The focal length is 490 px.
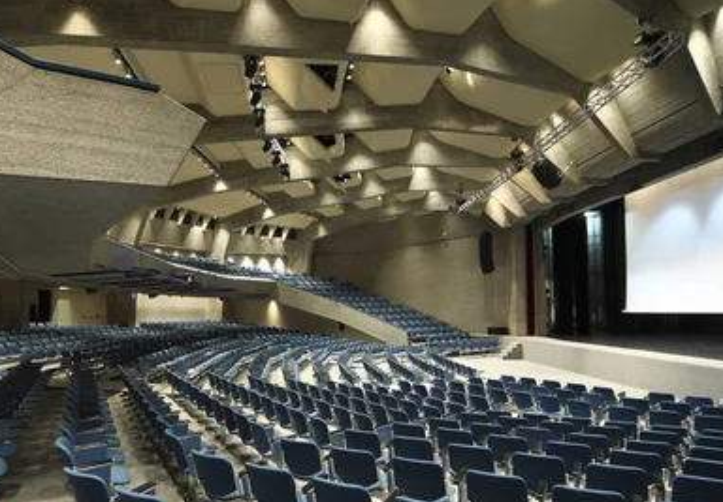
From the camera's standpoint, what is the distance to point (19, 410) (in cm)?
621

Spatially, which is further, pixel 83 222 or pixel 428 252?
pixel 428 252

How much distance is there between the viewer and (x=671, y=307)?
47.8 feet

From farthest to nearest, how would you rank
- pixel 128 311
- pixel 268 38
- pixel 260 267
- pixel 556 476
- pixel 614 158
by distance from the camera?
pixel 260 267, pixel 128 311, pixel 614 158, pixel 268 38, pixel 556 476

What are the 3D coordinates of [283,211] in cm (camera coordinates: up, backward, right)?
(188, -2451, -404)

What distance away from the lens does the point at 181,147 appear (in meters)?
4.65

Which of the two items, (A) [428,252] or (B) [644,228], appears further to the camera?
(A) [428,252]

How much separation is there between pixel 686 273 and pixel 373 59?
10.6 metres

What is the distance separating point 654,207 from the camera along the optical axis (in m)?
15.6

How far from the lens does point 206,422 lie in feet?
24.2

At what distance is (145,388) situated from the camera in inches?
286

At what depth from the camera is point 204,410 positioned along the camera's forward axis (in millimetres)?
7630

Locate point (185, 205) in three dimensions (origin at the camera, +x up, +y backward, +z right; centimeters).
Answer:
(230, -2526, -940)

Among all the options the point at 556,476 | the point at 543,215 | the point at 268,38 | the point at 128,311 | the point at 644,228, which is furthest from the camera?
the point at 128,311

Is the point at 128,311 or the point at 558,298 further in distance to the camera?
the point at 128,311

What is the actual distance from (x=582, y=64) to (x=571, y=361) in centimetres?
906

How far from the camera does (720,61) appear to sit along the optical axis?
373 inches

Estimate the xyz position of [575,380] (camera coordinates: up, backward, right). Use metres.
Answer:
(-3.70, -14.03, 5.87)

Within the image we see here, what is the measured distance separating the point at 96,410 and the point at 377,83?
973 cm

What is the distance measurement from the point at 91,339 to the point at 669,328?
79.2ft

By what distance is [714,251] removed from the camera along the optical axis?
13356mm

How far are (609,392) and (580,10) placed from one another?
683 cm

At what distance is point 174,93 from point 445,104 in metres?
7.33
